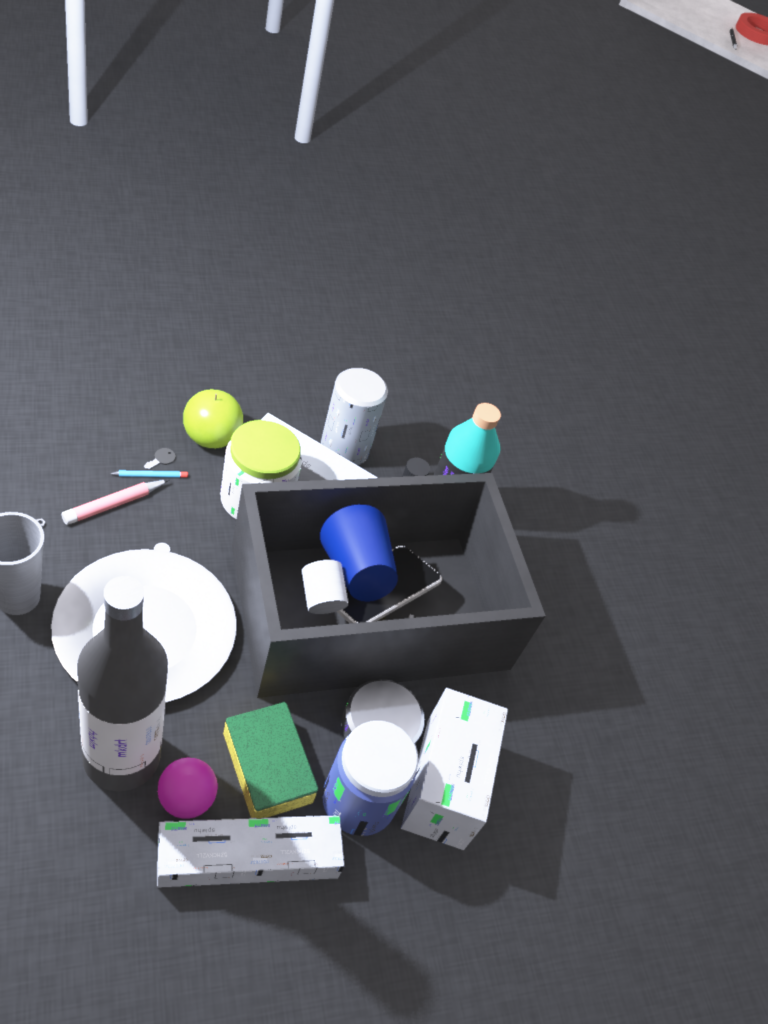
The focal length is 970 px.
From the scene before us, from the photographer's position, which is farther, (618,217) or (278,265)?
(618,217)

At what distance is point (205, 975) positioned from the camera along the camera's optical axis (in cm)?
87.2

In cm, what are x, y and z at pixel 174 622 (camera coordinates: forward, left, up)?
(107.8, 23.2, -12.2)

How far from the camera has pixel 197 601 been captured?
109.6cm

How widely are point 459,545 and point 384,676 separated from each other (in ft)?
0.756

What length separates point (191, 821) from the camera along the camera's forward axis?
91.7cm

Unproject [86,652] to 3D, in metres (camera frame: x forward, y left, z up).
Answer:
(0.815, 0.249, -0.118)

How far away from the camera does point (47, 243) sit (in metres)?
1.419

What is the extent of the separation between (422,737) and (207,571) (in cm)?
30.7

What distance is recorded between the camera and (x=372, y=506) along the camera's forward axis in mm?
1139

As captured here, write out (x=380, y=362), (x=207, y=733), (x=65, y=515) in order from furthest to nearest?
(x=380, y=362) → (x=65, y=515) → (x=207, y=733)

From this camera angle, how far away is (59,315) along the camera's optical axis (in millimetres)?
1335

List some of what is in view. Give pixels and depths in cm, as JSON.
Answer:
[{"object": "marker", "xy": [110, 501], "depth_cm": 114.7}, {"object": "box", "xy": [249, 850], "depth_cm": 91.2}]

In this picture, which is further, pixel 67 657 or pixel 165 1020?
pixel 67 657

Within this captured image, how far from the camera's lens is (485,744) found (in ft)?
3.222

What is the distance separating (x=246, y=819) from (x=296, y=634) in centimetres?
18.2

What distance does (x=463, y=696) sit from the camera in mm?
1011

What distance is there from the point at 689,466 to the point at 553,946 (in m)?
0.734
